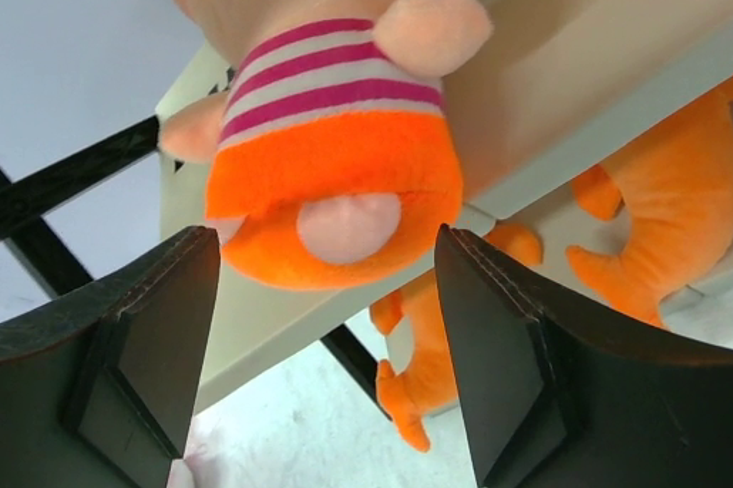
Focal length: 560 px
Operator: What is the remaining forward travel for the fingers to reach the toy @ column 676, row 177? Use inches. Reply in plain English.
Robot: Looks like 3.8 inches.
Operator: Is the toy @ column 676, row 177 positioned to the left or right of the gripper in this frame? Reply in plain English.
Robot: Right, I think.
